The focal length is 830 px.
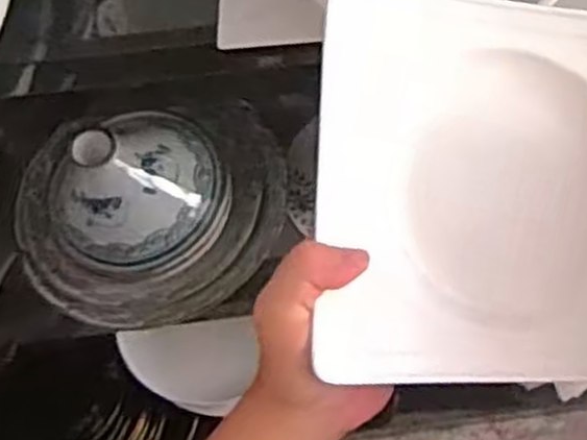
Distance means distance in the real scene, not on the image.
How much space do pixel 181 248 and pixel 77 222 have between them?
111mm

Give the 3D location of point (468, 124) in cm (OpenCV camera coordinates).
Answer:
(9.5, -5.1, 43.7)

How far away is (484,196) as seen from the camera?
436mm

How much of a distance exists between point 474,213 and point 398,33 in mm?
102

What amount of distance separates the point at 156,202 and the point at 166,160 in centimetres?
4.9

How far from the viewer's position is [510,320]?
41.9 centimetres

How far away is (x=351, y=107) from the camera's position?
424 mm

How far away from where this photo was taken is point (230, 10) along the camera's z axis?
2.510 ft

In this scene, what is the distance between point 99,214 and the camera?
98.2cm

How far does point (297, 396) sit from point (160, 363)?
931 millimetres

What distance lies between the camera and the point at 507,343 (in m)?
0.412

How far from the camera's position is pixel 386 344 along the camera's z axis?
0.404m

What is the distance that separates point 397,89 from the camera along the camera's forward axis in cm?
43.1

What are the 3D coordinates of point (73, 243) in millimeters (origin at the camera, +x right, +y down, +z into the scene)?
(-230, 25, 1011)

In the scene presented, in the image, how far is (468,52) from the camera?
1.421 ft

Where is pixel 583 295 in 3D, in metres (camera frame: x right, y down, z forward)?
(0.156, 0.041, 0.425)
